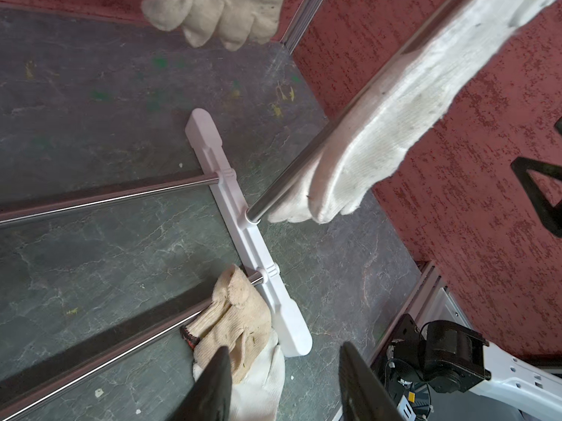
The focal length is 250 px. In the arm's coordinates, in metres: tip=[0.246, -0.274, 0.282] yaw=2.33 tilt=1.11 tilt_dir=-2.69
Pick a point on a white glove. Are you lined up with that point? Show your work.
White glove: pixel (256, 393)
Going straight down, the gripper lands at: (163, 372)
Gap right in the picture ≈ 0.119 m
Gap up in the picture ≈ -0.021 m
Picture right, in the arm's axes = (cos(yaw), sin(yaw)) = (cos(2.33), sin(2.33)) = (-0.688, 0.725)
Picture up, in the arm's axes = (-sin(yaw), cos(yaw)) = (-0.725, -0.688)
Move = gap right * picture right + gap up * picture up = 0.119 * (-0.688, 0.725) + (-0.021) * (-0.725, -0.688) = (-0.067, 0.101) m
New position = tip + move = (0.246, -0.274) + (-0.067, 0.101) = (0.179, -0.173) m
Distance to move = sqrt((-0.067)^2 + 0.101^2) = 0.121 m
Lined up (within 0.02 m)? 0.121 >= 0.02, so no
